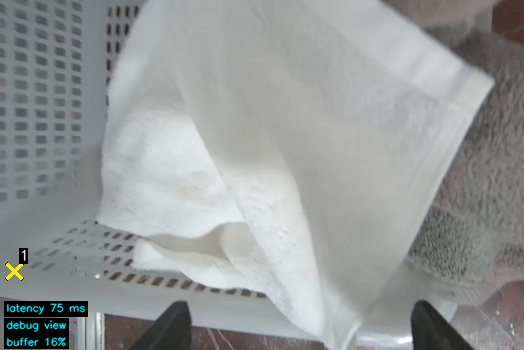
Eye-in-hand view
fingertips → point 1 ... 22.6 centimeters
